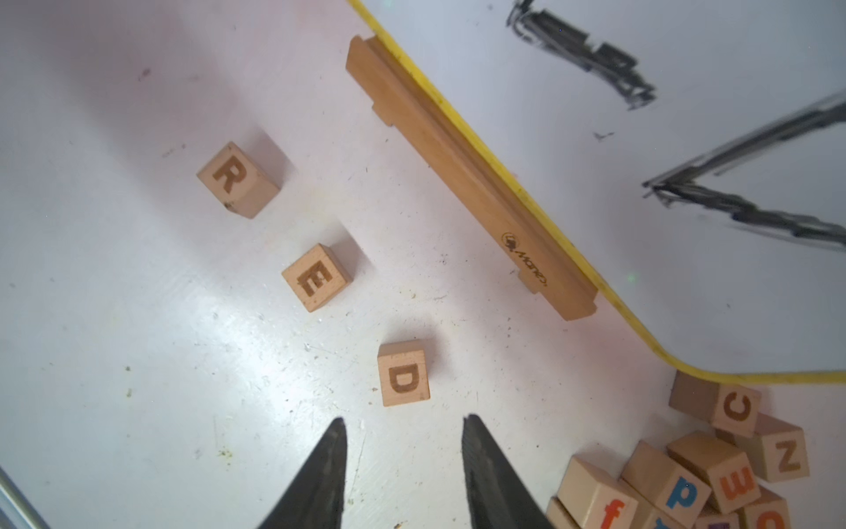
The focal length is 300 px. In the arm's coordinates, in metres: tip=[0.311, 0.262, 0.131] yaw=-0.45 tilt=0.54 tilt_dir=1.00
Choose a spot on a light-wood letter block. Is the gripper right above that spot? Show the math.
Light-wood letter block: pixel (315, 276)
Going straight down, the gripper lands at: (401, 361)
Error right in the image ≈ -0.055 m
Error up in the image ≈ 0.049 m
Image right, in the arm's axes = (cos(yaw), sin(yaw)) = (cos(-0.45), sin(-0.45)) = (0.900, -0.435)
Image up, in the arm's axes = (-sin(yaw), cos(yaw)) = (0.435, 0.900)
Move = error right × image right + error up × image up = -0.055 × (0.900, -0.435) + 0.049 × (0.435, 0.900) = (-0.028, 0.068) m
Goal = tip + move = (0.311, 0.262) + (-0.028, 0.068) = (0.283, 0.330) m
Distance to move = √((-0.028)² + 0.068²) = 0.074 m
Lined up (within 0.02 m)? 0.074 ≥ 0.02, so no
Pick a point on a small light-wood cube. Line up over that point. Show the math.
Small light-wood cube: pixel (230, 175)
Going straight down, the gripper lands at: (401, 361)
Error right in the image ≈ -0.108 m
Error up in the image ≈ 0.107 m
Image right, in the arm's axes = (cos(yaw), sin(yaw)) = (cos(-0.45), sin(-0.45)) = (0.900, -0.435)
Image up, in the arm's axes = (-sin(yaw), cos(yaw)) = (0.435, 0.900)
Move = error right × image right + error up × image up = -0.108 × (0.900, -0.435) + 0.107 × (0.435, 0.900) = (-0.051, 0.143) m
Goal = tip + move = (0.311, 0.262) + (-0.051, 0.143) = (0.260, 0.405) m
Distance to move = √((-0.051)² + 0.143²) = 0.152 m
Lined up before moving (within 0.02 m)? 0.152 ≥ 0.02, so no
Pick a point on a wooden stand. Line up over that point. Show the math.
Wooden stand: pixel (403, 107)
Going straight down, the gripper lands at: (401, 361)
Error right in the image ≈ -0.002 m
Error up in the image ≈ 0.137 m
Image right, in the arm's axes = (cos(yaw), sin(yaw)) = (cos(-0.45), sin(-0.45)) = (0.900, -0.435)
Image up, in the arm's axes = (-sin(yaw), cos(yaw)) = (0.435, 0.900)
Move = error right × image right + error up × image up = -0.002 × (0.900, -0.435) + 0.137 × (0.435, 0.900) = (0.058, 0.124) m
Goal = tip + move = (0.311, 0.262) + (0.058, 0.124) = (0.369, 0.386) m
Distance to move = √(0.058² + 0.124²) = 0.137 m
Lined up before moving (within 0.02 m)? 0.137 ≥ 0.02, so no
